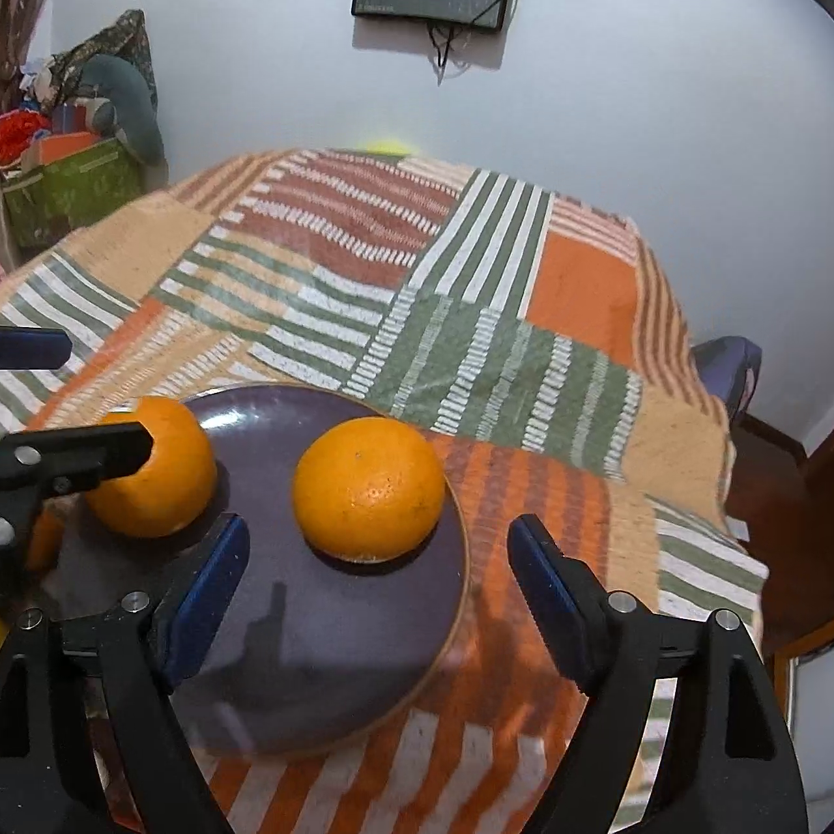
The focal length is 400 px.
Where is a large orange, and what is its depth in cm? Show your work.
Location: (371, 479)
Endpoints: (292, 489), (445, 489)
Apparent size = 445 − 292 = 153 px
True size ≈ 6.2 cm
Depth = focal length × true size / apparent size = 400 × 6.2 / 153 = 16.2 cm
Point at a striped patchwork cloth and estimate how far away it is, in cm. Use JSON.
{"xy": [509, 317], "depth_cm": 30.8}
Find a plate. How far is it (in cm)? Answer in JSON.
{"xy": [320, 647], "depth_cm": 14.4}
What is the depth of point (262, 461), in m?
0.202
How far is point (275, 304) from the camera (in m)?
0.324
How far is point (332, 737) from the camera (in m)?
0.109
